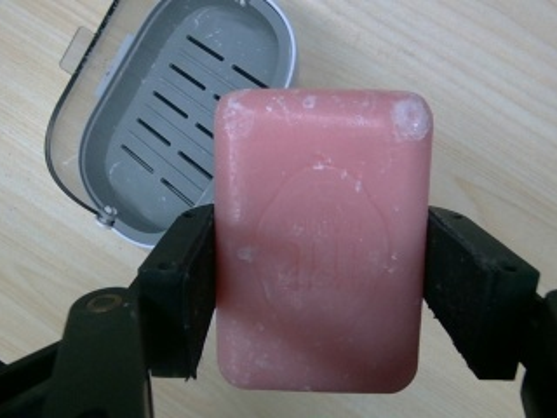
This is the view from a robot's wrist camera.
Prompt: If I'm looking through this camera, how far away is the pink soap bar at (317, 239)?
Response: 0.087 m

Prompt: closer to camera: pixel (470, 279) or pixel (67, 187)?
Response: pixel (470, 279)

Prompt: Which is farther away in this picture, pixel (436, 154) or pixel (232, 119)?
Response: pixel (436, 154)

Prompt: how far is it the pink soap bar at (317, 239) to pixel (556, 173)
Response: 0.186 m

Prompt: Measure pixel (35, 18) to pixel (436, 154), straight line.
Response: 0.246 m

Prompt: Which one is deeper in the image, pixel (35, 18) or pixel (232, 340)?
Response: pixel (35, 18)

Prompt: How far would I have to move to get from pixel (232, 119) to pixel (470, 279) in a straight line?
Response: 0.060 m

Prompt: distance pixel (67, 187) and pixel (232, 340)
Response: 0.129 m

